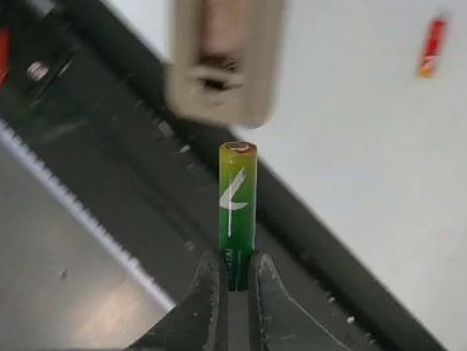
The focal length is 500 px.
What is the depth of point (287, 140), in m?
0.426
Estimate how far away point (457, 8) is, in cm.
37.1
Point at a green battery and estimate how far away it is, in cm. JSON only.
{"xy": [237, 155], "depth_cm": 13.0}
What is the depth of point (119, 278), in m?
0.493
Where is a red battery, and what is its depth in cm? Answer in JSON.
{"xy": [439, 23], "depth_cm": 37.1}
